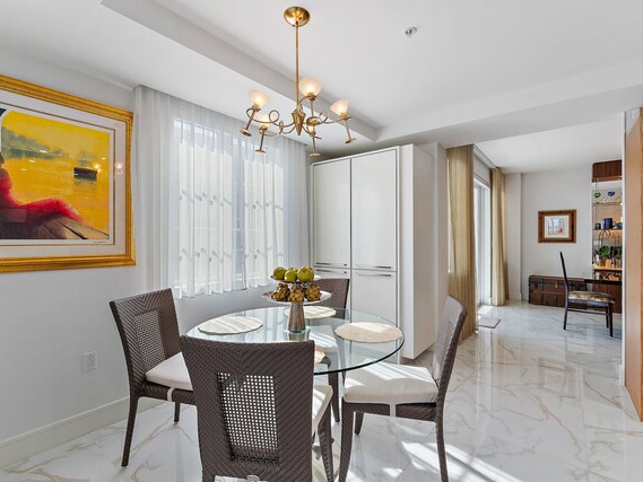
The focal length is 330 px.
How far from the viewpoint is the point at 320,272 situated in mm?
3873

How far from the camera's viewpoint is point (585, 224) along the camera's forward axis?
19.9ft

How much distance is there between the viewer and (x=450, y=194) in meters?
4.11

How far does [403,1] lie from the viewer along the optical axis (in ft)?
5.64

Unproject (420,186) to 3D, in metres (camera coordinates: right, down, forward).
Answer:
(1.01, -0.55, 3.38)

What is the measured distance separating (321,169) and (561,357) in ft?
10.9

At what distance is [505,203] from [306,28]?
616 centimetres

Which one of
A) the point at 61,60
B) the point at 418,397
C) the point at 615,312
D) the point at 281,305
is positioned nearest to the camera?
the point at 418,397

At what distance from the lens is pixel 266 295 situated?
6.20 feet

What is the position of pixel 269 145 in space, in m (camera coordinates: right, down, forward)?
(-0.53, -0.97, 3.38)

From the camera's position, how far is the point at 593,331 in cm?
456

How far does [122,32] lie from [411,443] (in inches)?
113

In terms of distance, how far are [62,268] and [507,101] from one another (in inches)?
139

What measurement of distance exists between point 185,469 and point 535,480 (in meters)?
1.87

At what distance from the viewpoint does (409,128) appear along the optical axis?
11.0 ft

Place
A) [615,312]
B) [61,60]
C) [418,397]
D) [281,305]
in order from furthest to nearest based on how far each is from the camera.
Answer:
[615,312]
[281,305]
[61,60]
[418,397]

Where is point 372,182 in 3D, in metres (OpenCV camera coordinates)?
(0.53, -0.61, 3.46)

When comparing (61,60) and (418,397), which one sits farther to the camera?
(61,60)

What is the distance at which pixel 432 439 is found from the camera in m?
2.13

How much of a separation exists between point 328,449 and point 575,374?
281cm

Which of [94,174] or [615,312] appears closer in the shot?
[94,174]

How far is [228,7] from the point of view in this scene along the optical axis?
1.75m

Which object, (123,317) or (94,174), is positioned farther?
(94,174)
